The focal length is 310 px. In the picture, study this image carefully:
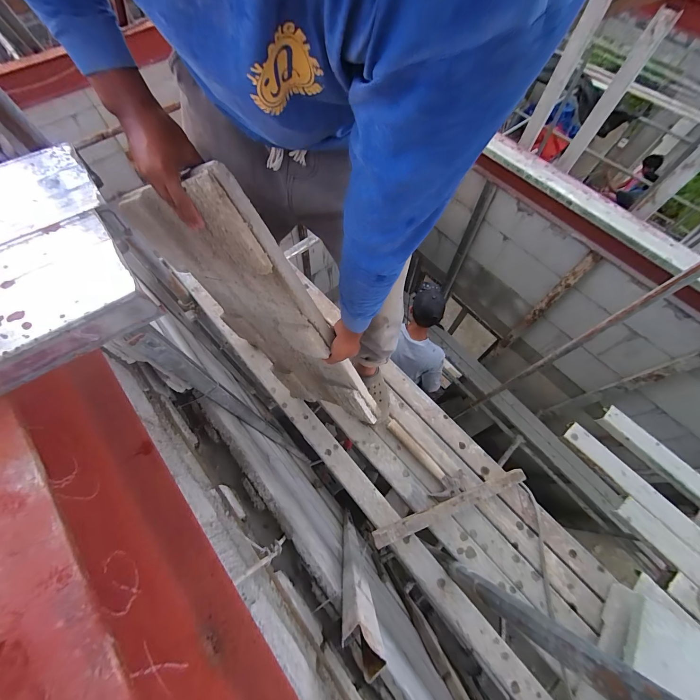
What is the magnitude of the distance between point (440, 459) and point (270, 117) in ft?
3.409

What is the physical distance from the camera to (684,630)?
0.808 meters

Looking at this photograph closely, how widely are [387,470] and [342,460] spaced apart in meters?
0.154

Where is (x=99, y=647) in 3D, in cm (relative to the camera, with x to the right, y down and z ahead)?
(-14.4, 17.1, 17.7)

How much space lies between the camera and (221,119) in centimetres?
51.0

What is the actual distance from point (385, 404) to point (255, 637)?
800 millimetres

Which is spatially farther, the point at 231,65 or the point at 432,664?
the point at 432,664

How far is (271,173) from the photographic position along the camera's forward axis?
1.757 ft

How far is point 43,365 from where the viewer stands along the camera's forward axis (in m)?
0.227

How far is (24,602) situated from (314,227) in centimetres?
58.7

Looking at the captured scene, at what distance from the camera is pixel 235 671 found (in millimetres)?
319

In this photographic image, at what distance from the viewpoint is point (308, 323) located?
65.6 centimetres

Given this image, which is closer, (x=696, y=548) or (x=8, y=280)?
(x=8, y=280)

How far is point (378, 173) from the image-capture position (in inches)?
10.75

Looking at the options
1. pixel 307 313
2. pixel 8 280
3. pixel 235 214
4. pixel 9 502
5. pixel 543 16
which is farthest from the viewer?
pixel 307 313

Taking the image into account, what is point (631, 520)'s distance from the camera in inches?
39.18

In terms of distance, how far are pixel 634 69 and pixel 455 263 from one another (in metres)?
1.441

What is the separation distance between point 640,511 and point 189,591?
131.8 centimetres

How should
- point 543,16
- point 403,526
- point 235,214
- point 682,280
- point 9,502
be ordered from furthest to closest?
point 682,280
point 403,526
point 235,214
point 9,502
point 543,16

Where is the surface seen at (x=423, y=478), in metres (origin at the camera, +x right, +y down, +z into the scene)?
(0.245, 0.432, 1.030)

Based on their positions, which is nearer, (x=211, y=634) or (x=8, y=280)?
(x=8, y=280)

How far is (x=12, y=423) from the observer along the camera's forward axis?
0.742 feet

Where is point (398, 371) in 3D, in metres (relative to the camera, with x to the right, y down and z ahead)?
(0.184, 0.083, 1.181)
